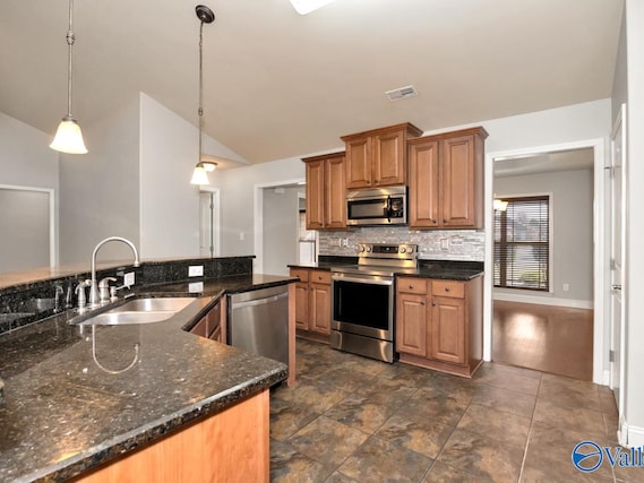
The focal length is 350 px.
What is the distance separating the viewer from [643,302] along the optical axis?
6.49ft

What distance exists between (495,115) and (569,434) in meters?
2.71

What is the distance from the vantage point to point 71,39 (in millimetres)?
2195

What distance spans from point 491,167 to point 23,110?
19.2 ft

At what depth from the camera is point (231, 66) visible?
339cm

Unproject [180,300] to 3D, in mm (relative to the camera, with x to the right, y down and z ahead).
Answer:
(-871, 363, 2191)

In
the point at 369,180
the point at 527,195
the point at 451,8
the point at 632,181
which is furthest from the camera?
the point at 527,195

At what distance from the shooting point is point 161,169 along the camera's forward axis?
4.27m

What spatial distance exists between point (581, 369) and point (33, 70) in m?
6.32

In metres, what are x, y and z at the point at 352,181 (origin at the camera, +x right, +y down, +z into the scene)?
(0.34, -0.67, 3.93)

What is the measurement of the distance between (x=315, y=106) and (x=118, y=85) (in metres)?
2.20

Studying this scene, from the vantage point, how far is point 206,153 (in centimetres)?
482

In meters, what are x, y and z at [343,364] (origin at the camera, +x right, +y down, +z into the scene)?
(0.21, 1.19, 3.41)

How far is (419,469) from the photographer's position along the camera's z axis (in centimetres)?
187

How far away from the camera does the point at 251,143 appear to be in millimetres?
4823

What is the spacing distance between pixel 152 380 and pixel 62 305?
1159mm

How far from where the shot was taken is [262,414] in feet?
3.25

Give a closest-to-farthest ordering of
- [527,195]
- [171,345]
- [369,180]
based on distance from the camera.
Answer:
1. [171,345]
2. [369,180]
3. [527,195]

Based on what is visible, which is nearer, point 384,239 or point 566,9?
point 566,9

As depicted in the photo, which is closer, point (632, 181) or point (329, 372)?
point (632, 181)

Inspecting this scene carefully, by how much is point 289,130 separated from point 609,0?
3.07 m

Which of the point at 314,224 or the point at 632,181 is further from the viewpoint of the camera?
the point at 314,224

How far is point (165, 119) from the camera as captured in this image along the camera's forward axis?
4310mm
